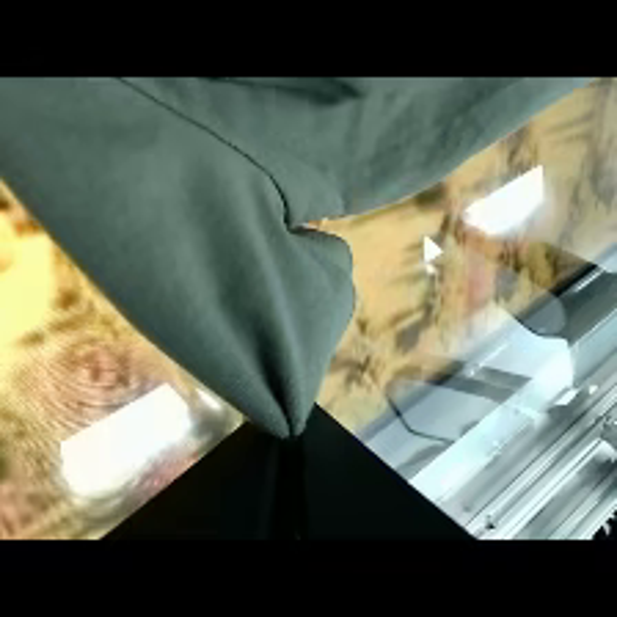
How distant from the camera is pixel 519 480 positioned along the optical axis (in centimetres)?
46.6

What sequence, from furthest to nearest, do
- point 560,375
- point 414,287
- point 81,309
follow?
point 560,375 > point 414,287 > point 81,309

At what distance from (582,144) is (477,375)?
0.140 metres

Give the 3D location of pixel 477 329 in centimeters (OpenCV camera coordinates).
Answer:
(10.6, 0.5, 36.9)

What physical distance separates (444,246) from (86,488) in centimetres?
19.2

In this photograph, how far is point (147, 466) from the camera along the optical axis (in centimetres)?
24.2

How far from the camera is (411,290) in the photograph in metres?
0.312

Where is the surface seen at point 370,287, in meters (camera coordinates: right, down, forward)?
(0.036, -0.014, 0.290)

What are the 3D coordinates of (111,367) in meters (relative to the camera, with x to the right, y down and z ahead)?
(-0.057, 0.016, 0.215)

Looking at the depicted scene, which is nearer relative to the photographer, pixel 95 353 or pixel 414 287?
pixel 95 353

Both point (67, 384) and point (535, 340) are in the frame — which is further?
point (535, 340)

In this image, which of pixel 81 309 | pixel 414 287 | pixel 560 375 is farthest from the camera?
pixel 560 375

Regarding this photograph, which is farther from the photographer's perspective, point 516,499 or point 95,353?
point 516,499

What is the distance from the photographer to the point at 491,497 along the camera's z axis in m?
0.454

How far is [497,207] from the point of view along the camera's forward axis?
0.331m

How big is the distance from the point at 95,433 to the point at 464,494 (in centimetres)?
28.4

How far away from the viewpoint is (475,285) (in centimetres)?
34.8

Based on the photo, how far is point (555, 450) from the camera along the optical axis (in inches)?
19.07

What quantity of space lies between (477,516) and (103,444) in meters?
0.307

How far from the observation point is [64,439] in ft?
0.704

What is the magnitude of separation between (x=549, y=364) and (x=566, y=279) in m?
0.056

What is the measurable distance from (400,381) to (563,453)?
21.7cm

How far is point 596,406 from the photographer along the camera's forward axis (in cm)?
50.5
